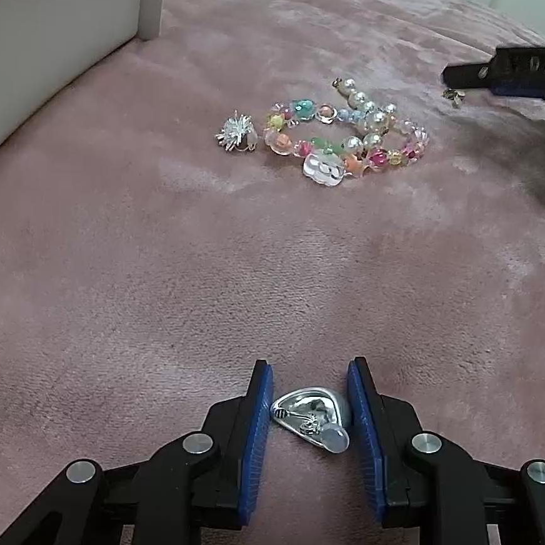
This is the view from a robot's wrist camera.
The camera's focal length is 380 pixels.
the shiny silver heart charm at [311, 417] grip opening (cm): 2.2
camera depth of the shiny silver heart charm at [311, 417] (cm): 10.5
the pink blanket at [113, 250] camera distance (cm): 12.7
